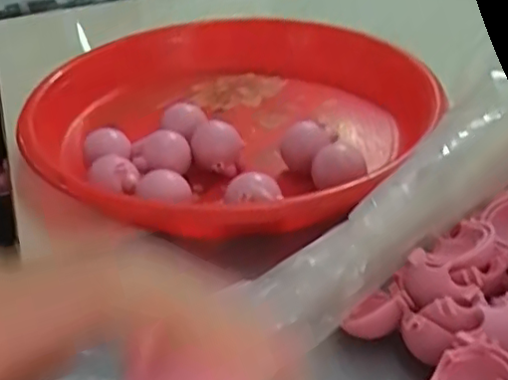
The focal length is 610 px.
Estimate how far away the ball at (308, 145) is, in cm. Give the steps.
Edge pixels: (322, 125), (289, 170)
Actual size ≈ 3.1 cm
Size in pixels = √((322 - 289)² + (170 - 125)²) = 56 px
Depth = focal length · actual size / size in pixels = 610 · 3.1 / 56 = 33.8 cm
